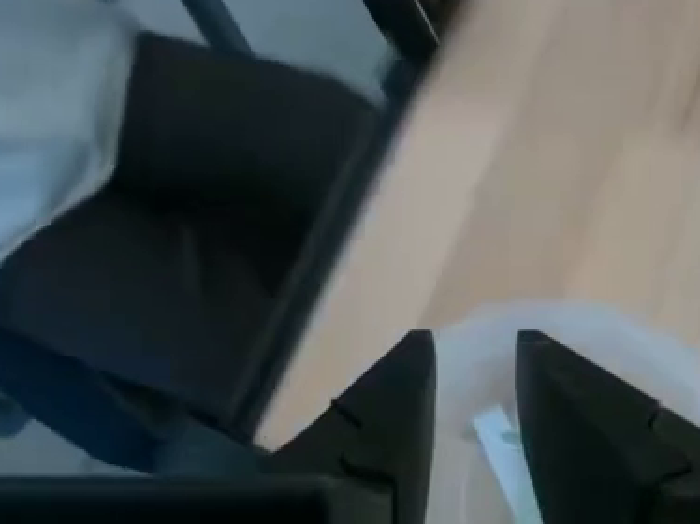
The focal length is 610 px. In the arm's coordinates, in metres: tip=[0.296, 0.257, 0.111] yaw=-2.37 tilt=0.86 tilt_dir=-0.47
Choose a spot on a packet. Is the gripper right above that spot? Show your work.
Packet: pixel (502, 453)
Where the gripper would land: (562, 437)
Gap right in the picture ≈ -0.021 m
Gap up in the picture ≈ -0.005 m
Picture right, in the arm's axes = (cos(yaw), sin(yaw)) = (cos(-2.37), sin(-2.37)) = (-0.717, -0.697)
Picture up, in the arm's axes = (-sin(yaw), cos(yaw)) = (0.697, -0.717)
Move = gap right * picture right + gap up * picture up = -0.021 * (-0.717, -0.697) + (-0.005) * (0.697, -0.717) = (0.012, 0.018) m
New position = tip + move = (0.296, 0.257) + (0.012, 0.018) = (0.308, 0.275) m
Distance to move = sqrt(0.012^2 + 0.018^2) = 0.022 m
Lined up (within 0.02 m)? 0.022 >= 0.02, so no
